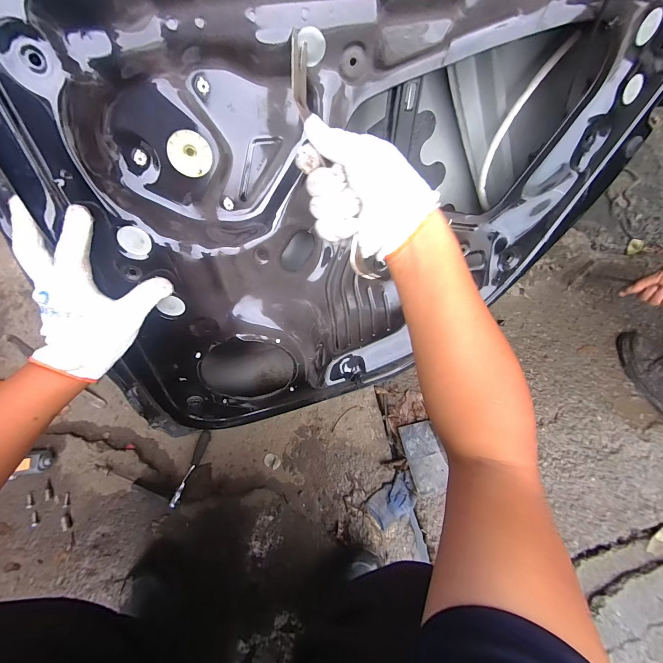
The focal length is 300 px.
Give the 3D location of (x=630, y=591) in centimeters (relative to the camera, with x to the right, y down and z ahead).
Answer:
(55.6, 48.3, 56.2)

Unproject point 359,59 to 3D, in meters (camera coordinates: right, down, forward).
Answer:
(0.028, -0.273, 0.304)

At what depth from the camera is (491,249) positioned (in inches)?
19.75

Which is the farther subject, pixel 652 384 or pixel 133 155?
pixel 652 384

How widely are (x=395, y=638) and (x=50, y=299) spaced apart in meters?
0.408

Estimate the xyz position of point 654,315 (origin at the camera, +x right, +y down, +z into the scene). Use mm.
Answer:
(824, -41, 771)

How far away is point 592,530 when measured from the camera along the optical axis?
611 millimetres

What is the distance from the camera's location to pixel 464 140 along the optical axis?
1.552ft

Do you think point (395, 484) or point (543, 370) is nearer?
point (395, 484)

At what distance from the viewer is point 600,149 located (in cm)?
43.9

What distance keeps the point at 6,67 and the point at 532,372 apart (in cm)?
92.9

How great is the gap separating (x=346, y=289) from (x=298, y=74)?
0.262 m

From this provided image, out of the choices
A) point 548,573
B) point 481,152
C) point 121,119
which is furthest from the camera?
point 481,152

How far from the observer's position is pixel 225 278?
370 mm

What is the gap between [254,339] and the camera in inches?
16.39

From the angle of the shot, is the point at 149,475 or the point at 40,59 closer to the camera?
the point at 40,59

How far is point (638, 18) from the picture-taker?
341mm

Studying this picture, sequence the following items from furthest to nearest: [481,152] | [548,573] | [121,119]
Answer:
[481,152] → [121,119] → [548,573]

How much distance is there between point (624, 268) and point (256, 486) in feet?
3.464

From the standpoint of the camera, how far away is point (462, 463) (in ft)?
0.931

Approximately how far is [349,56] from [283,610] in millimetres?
827

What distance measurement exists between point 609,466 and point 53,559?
1126mm

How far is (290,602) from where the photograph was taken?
0.555 meters
